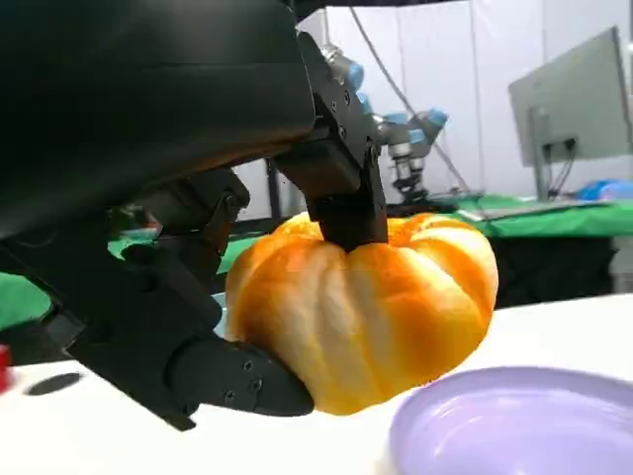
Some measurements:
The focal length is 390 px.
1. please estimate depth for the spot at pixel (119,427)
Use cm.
34.8 cm
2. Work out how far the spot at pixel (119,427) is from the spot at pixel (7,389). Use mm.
219 mm
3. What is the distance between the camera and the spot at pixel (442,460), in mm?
256 mm
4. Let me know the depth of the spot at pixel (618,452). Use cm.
24.8 cm
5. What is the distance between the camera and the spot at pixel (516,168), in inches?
77.0 in
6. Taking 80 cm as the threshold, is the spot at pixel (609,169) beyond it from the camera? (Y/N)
Y
